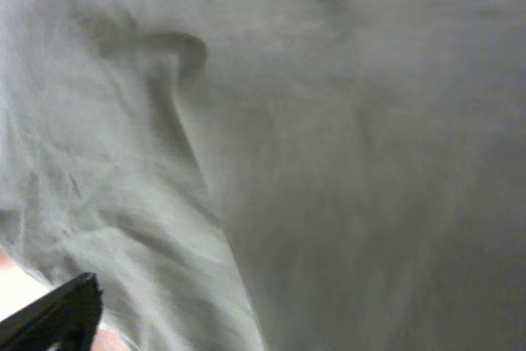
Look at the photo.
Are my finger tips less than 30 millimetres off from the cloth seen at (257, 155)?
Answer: no
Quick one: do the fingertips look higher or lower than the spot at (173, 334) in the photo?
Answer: higher
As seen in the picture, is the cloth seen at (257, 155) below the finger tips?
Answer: no
